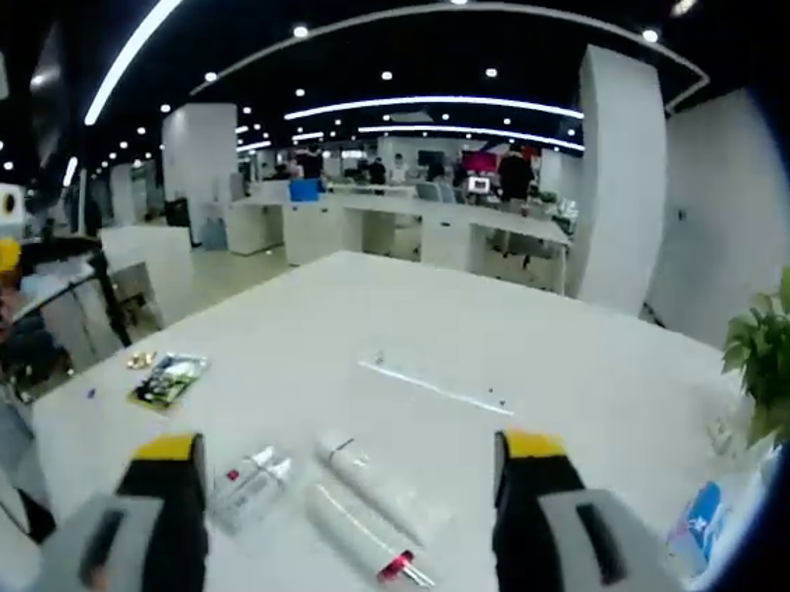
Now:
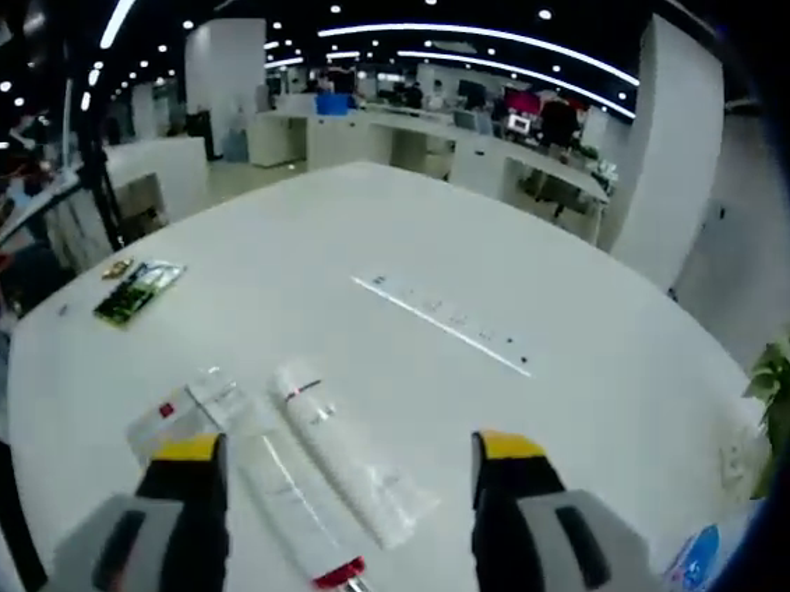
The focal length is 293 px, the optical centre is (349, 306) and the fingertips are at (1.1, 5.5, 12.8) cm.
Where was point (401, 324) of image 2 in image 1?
[404, 393]
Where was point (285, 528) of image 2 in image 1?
[346, 543]
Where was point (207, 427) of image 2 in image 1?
[270, 483]
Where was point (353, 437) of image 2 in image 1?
[385, 475]
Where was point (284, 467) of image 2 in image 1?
[336, 502]
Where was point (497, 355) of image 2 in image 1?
[482, 403]
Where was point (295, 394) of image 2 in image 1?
[335, 452]
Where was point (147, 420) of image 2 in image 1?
[217, 485]
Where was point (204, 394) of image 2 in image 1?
[263, 460]
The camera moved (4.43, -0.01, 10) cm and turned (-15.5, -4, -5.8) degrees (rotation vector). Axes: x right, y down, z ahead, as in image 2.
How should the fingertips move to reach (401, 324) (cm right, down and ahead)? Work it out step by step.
In image 1: (404, 393)
Lens distortion: too large to triangulate
Depth by eye ≈ 35.0 cm
Right of the camera = (x - centre x) · depth / focal length = (401 - 349) · 35.0 / 293 = 6.2 cm
Down from the camera = (y - centre y) · depth / focal length = (324 - 306) · 35.0 / 293 = 2.2 cm
Offset = (right, down, depth) - fingertips = (6.2, 2.2, 35.0) - (1.1, 5.5, 12.8) = (5.1, -3.3, 22.2) cm
Between the fingers? no
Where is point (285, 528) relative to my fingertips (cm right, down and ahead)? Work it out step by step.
In image 1: (346, 543)
Lens distortion: too large to triangulate
Depth by eye ≈ 17.5 cm
Right of the camera ≈ -5.0 cm
Down from the camera ≈ 17.2 cm
Offset = (right, down, depth) - fingertips = (-5.0, 17.2, 17.5) - (1.1, 5.5, 12.8) = (-6.1, 11.7, 4.7) cm
Between the fingers? no
